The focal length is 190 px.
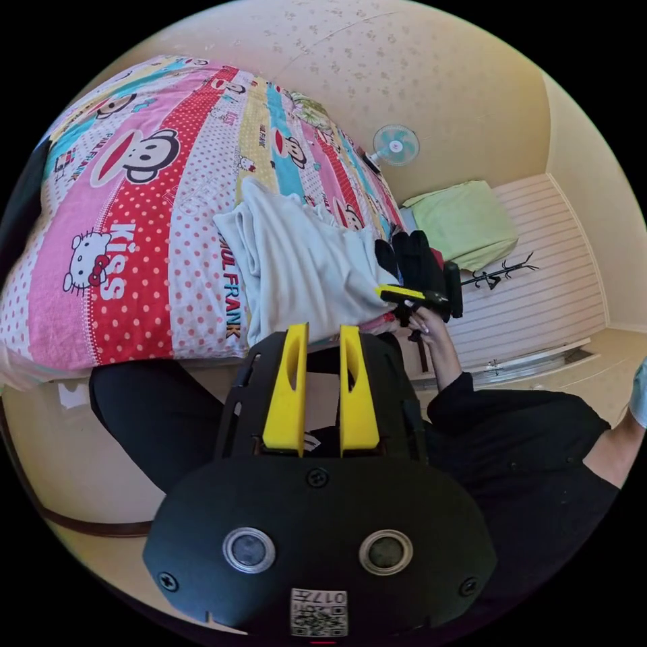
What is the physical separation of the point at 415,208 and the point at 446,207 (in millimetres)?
460

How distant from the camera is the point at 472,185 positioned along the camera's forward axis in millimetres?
1758

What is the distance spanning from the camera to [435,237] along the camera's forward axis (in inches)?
85.12

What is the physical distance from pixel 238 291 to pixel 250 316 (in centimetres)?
5.1

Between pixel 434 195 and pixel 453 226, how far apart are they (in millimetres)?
578

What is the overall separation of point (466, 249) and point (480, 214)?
0.586 m

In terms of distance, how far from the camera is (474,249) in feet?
6.280

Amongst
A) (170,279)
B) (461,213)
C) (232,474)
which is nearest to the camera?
(232,474)

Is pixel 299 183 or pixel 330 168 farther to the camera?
pixel 330 168

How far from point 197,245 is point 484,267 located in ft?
10.319

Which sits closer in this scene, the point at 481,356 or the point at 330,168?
the point at 330,168

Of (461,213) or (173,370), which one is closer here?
(173,370)

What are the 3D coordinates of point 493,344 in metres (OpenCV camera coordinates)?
(2.412, 0.223, 2.141)

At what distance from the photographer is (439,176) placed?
1.814 metres

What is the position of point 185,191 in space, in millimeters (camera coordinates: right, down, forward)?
(-294, -284, 261)

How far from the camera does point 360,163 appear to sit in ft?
4.113

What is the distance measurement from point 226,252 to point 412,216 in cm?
286.6

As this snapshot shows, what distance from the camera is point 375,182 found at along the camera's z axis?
1330mm

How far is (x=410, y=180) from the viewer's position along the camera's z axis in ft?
6.360

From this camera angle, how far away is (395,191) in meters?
2.146

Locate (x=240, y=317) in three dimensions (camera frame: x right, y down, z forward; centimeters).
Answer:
(-16.1, -2.1, 32.7)

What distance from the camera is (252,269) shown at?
32.6cm

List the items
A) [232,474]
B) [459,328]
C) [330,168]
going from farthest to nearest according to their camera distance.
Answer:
[459,328]
[330,168]
[232,474]
